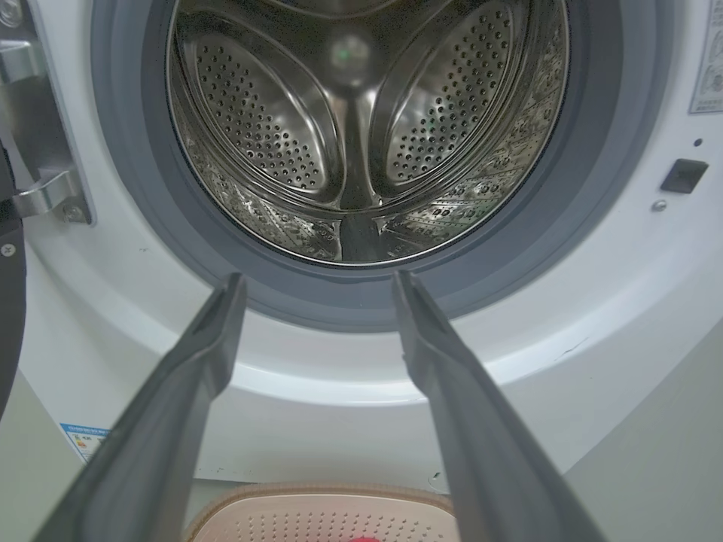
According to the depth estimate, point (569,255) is 11.7 in from the camera.
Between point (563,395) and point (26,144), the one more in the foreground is point (26,144).
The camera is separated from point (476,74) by 22.8 in.
